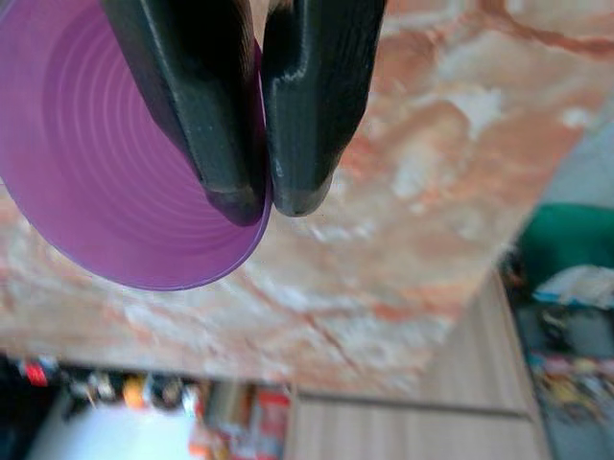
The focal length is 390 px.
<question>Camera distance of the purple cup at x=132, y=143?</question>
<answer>13.0 centimeters.</answer>
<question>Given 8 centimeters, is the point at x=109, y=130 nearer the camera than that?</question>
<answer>No.</answer>
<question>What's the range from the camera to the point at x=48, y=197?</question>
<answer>11.7 centimeters.</answer>
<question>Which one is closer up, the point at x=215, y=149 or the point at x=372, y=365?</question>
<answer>The point at x=215, y=149.</answer>
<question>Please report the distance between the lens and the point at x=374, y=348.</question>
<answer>60.4 centimeters.</answer>
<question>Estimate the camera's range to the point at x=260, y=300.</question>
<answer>51.5 centimeters.</answer>
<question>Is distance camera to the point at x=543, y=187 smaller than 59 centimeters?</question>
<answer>Yes.</answer>
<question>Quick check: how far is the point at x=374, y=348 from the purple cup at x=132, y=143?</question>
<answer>54.9 centimeters.</answer>
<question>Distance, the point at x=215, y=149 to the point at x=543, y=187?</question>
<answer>32.5 centimeters.</answer>
